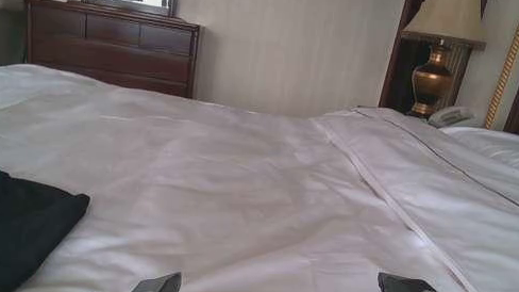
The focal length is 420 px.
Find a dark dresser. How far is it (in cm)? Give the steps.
Location: (115, 46)
Edge pixels: (27, 31), (195, 60)
Apparent span = sqrt((195 - 27)^2 + (60 - 31)^2) = 170 px
Real span: about 114.1 cm
Depth = focal length * real span / apparent span = 420 * 114.1 / 170 = 281.9 cm
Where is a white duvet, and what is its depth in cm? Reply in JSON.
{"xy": [279, 214], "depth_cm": 67.9}
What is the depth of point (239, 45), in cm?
339.8
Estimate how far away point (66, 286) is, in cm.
42.9
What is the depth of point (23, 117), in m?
0.91
